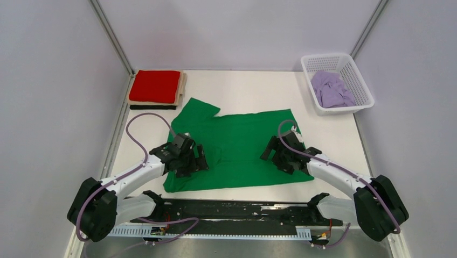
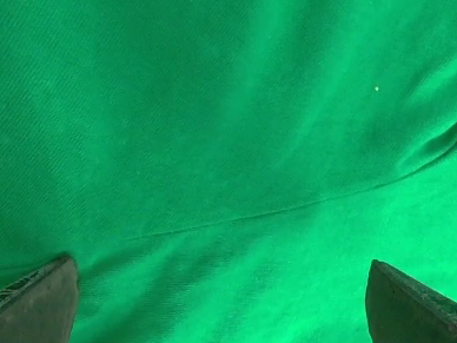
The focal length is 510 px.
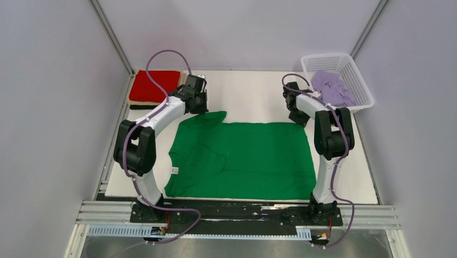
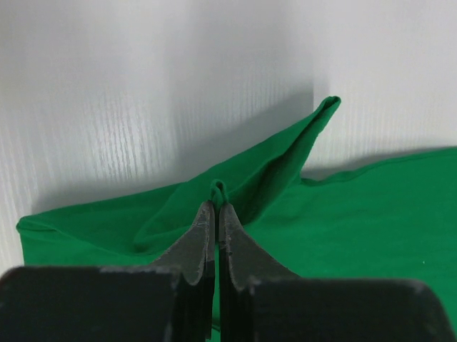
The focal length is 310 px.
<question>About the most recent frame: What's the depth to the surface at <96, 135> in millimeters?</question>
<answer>215</answer>
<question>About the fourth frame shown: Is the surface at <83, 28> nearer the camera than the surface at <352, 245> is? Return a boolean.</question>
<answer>True</answer>
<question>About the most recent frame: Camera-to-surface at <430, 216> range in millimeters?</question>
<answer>278</answer>
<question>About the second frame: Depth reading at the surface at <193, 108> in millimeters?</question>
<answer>134</answer>
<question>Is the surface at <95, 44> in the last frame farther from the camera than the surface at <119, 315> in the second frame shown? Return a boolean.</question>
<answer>True</answer>
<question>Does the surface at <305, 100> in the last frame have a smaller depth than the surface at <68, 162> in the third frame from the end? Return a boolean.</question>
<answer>False</answer>
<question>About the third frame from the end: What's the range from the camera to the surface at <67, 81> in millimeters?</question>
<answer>121</answer>
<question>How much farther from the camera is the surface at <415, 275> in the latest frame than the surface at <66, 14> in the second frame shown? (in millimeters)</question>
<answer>176</answer>
